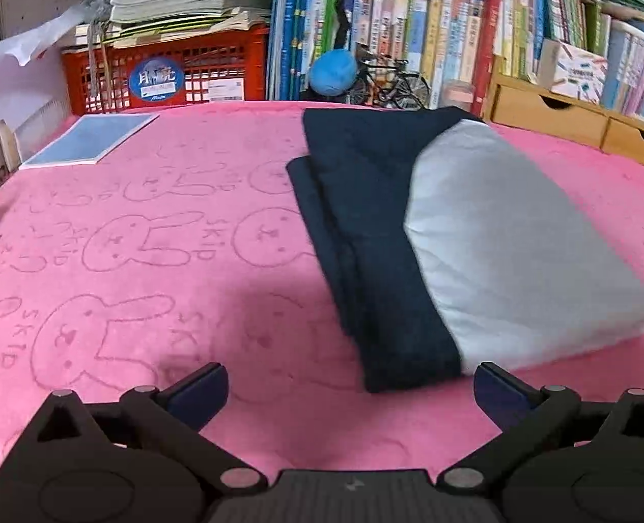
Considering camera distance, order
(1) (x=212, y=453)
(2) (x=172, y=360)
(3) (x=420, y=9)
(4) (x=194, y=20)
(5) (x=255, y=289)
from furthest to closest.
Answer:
(3) (x=420, y=9) > (4) (x=194, y=20) > (5) (x=255, y=289) > (2) (x=172, y=360) > (1) (x=212, y=453)

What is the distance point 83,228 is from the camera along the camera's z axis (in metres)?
0.290

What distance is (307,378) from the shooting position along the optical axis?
0.615 feet

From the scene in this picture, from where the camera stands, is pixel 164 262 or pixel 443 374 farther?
pixel 164 262

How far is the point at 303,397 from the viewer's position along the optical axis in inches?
7.04

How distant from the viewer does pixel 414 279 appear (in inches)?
7.81

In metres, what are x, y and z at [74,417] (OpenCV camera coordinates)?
(-0.059, 0.035, 0.070)

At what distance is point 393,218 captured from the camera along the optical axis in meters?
0.231

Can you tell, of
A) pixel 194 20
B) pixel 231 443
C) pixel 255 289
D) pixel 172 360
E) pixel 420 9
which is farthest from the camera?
pixel 420 9

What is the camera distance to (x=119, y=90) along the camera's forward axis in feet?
1.724

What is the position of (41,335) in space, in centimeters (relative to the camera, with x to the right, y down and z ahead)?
(-18.5, 4.6, 19.7)

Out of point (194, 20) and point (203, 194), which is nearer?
point (203, 194)

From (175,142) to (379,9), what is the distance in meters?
0.360

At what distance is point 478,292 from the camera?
0.194 m

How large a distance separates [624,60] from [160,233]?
0.775 m

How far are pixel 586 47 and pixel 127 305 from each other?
791 millimetres

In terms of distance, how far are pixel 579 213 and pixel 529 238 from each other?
0.090m

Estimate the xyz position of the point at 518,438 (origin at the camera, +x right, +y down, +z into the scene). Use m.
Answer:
(0.040, 0.036, 0.065)

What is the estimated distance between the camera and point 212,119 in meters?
0.504

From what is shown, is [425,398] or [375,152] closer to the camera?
[425,398]

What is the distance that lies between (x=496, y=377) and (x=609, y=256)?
0.656ft

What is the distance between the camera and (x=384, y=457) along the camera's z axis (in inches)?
6.07

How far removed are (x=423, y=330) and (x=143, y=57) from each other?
1.913 ft
